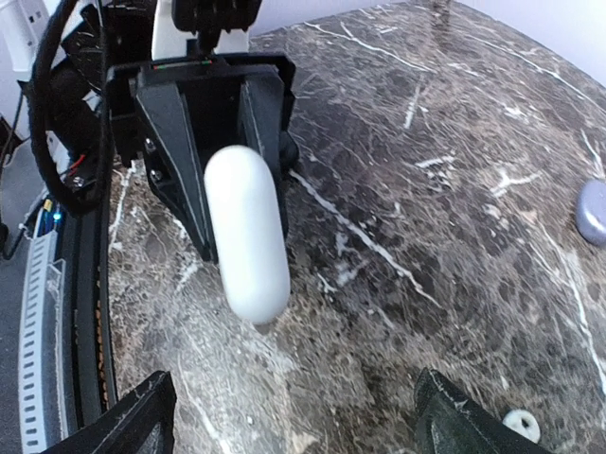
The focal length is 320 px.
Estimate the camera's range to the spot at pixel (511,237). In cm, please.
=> 21.6 centimeters
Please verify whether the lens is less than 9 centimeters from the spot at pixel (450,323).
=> no
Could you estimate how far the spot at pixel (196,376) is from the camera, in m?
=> 0.201 meters
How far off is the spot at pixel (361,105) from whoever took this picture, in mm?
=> 337 millimeters
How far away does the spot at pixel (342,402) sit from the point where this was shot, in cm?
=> 17.8 centimeters
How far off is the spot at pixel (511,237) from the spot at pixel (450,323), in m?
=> 0.091 meters
